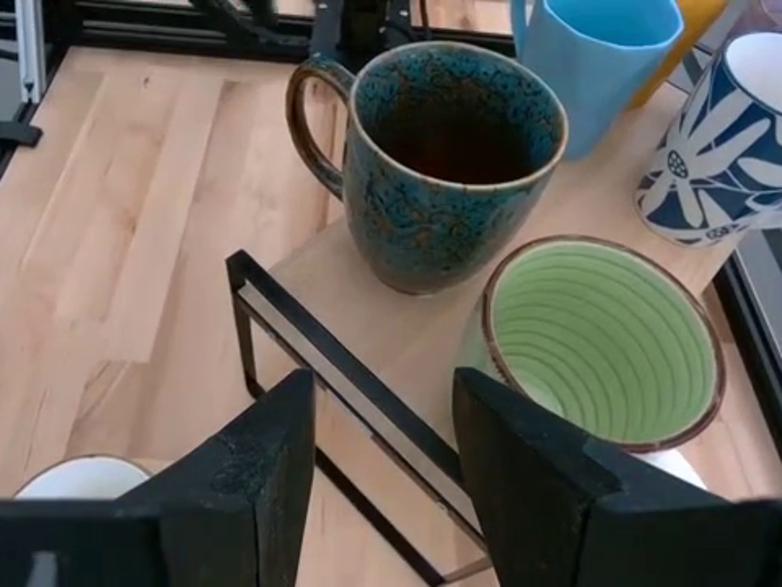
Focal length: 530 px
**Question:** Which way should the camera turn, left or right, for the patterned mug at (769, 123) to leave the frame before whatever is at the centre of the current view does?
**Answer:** left

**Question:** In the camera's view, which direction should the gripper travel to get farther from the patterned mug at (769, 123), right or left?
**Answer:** left

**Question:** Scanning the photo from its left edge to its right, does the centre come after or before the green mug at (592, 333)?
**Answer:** before

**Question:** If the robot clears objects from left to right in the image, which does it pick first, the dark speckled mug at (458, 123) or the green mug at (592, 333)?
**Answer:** the dark speckled mug

